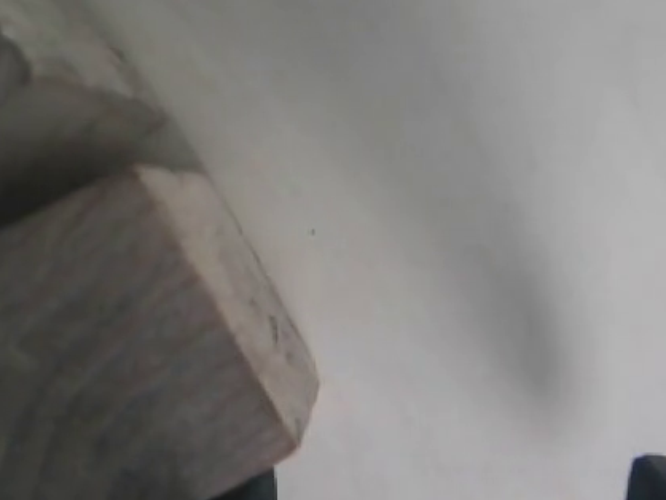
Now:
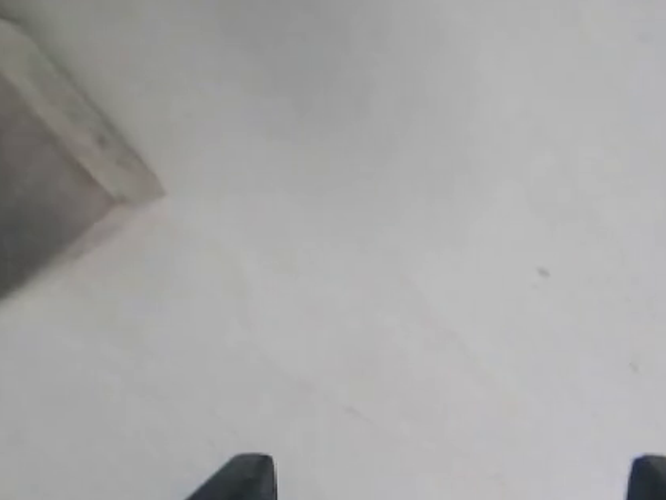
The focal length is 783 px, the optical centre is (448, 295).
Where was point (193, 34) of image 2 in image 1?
[343, 152]
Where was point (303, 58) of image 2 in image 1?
[461, 186]
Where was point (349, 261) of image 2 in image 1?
[484, 416]
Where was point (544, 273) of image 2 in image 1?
out of view
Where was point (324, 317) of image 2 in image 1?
[448, 477]
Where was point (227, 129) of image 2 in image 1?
[366, 258]
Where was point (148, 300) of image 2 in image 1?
hidden
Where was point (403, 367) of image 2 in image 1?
out of view
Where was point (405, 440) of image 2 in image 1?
out of view
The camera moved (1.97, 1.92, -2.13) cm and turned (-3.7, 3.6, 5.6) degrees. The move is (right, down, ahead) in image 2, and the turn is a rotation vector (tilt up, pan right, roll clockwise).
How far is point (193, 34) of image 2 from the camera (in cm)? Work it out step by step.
In image 1: (343, 152)
Lens distortion: small
With the camera's turn undone = (343, 152) rotated by (3.7, -3.6, -5.6) degrees = (274, 111)
Shift in x = 274 - 193 = 81 px
Pixels from centre = 274 - 448 = -174 px
Depth = (focal length * move right - pixels from centre * move ahead) / shift = (783 * 1.97 - (-174) * (-2.13)) / 81 = (1542.51 - 370.62) / 81 = 1171.89 / 81 = 14.5 cm
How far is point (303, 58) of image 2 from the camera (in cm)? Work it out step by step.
In image 1: (461, 186)
Lens distortion: small
With the camera's turn undone = (461, 186) rotated by (3.7, -3.6, -5.6) degrees = (398, 135)
Shift in x = 398 - 303 = 95 px
Pixels from centre = 398 - 448 = -50 px
Depth = (focal length * move right - pixels from centre * move ahead) / shift = (783 * 1.97 - (-50) * (-2.13)) / 95 = (1542.51 - 106.5) / 95 = 1436.01 / 95 = 15.1 cm
